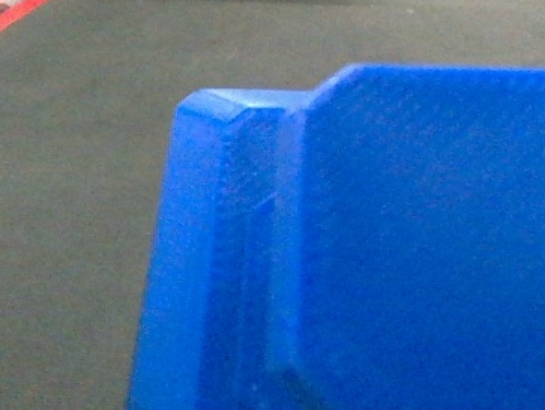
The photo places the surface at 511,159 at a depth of 68 mm.
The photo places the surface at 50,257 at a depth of 459 mm.
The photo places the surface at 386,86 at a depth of 69 mm.
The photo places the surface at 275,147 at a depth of 77 mm.
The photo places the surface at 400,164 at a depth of 67 mm.
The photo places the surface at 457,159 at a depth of 68 mm.
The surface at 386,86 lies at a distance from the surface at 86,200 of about 484 mm.
